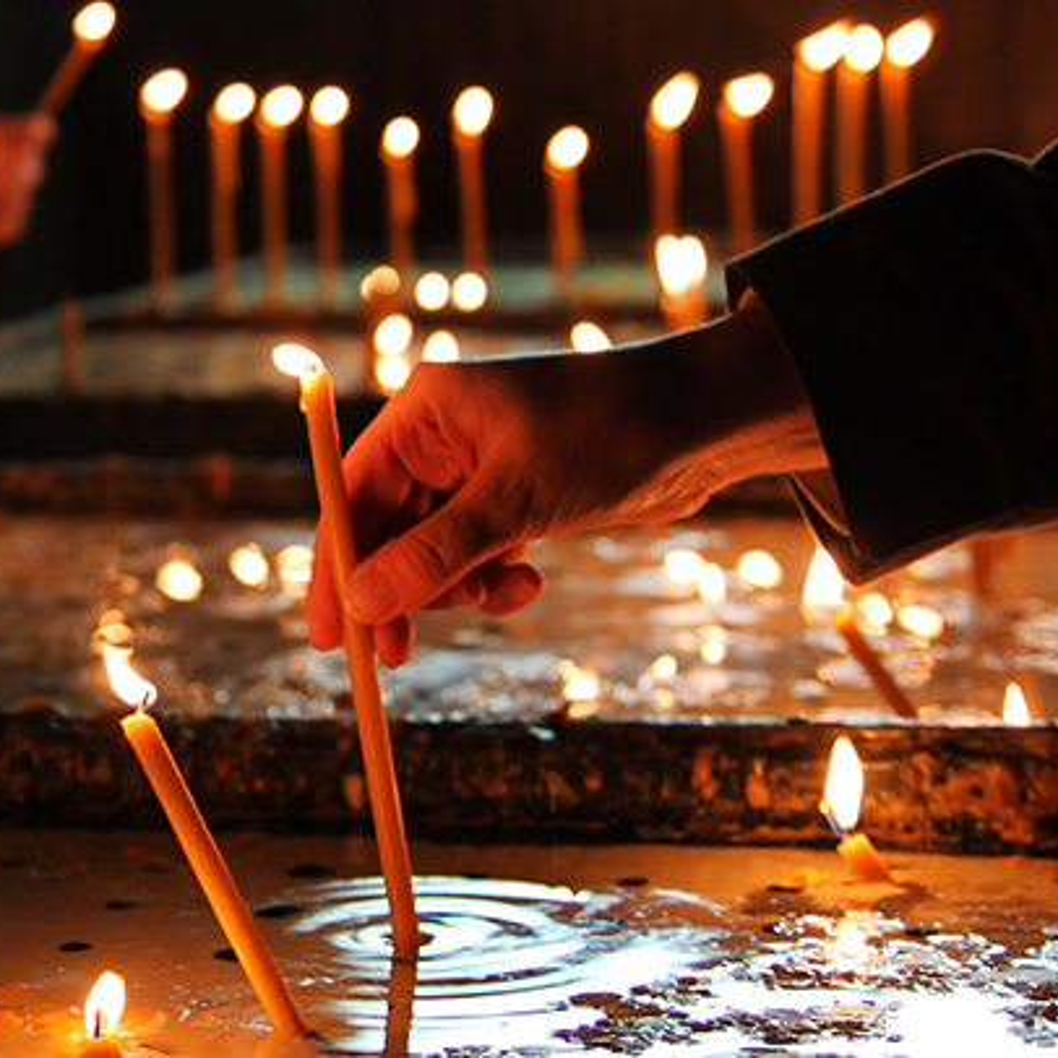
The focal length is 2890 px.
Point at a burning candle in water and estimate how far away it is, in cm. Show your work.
Position in the image: (848, 809)
Edge pixels: (840, 736), (866, 879)
Span in pixels = sqrt((866 - 840)^2 + (879 - 736)^2) = 145 px
Real span: about 4.5 cm
Distance = focal length * real span / span in pixels = 2890 * 4.5 / 145 = 89.7 cm
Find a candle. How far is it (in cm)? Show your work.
Position in the image: (358, 642)
Edge pixels: (306, 350), (410, 960)
Span in pixels = sqrt((410 - 306)^2 + (960 - 350)^2) = 619 px
Real span: about 17.6 cm
Distance = focal length * real span / span in pixels = 2890 * 17.6 / 619 = 82.2 cm
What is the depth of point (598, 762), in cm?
95.4
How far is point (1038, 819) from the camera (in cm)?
92.8
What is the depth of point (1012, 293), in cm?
83.0
